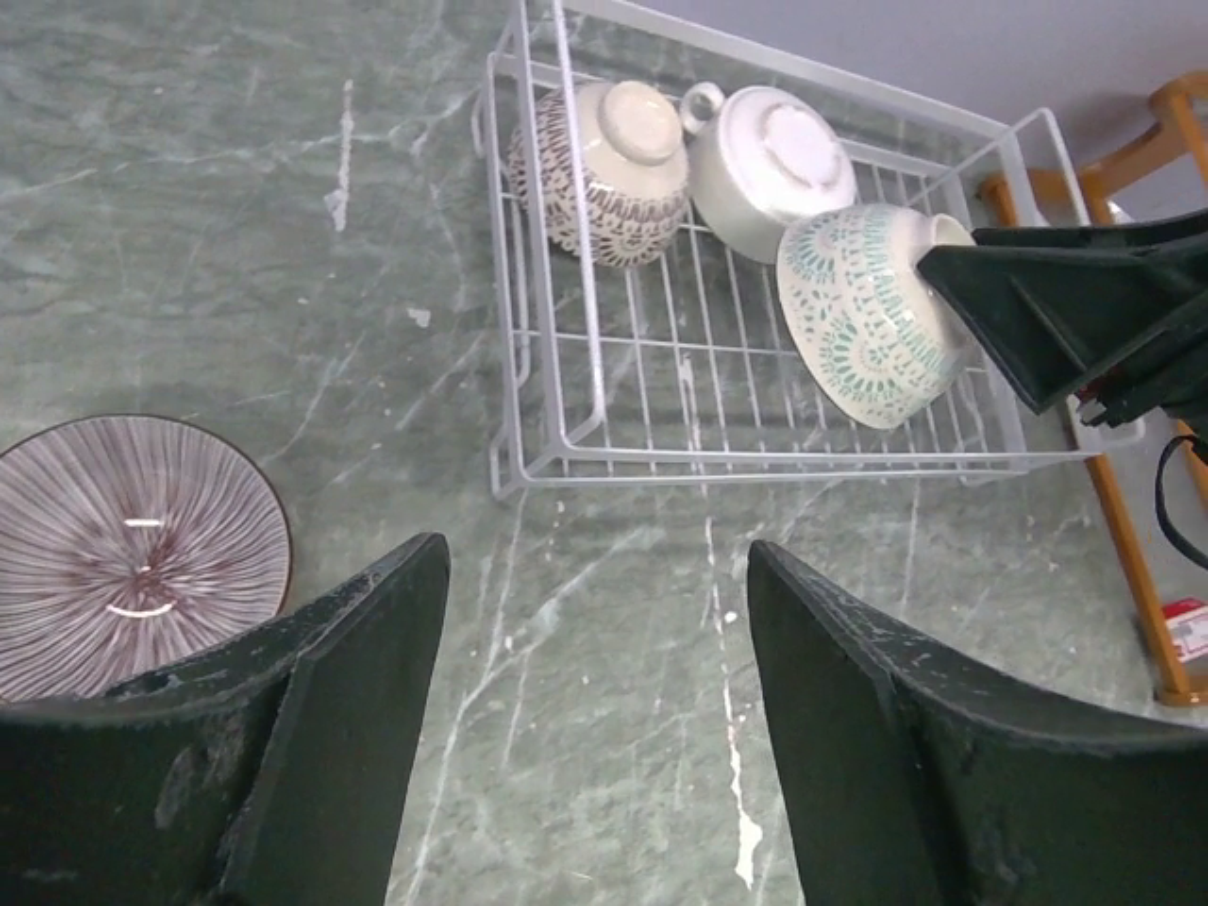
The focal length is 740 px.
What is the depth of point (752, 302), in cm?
54.2
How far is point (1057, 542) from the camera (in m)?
0.62
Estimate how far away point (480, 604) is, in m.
0.40
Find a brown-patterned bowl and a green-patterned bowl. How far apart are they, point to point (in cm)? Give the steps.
Brown-patterned bowl: at (144, 533), depth ≈ 30.9 cm
Green-patterned bowl: at (882, 344), depth ≈ 32.3 cm
Offset across the image ≈ 32.6 cm
Depth offset = 32.3 - 30.9 = 1.4 cm
Straight-line distance = √(offset across the image² + depth offset²) = √(32.6² + 1.4²) = 32.6 cm
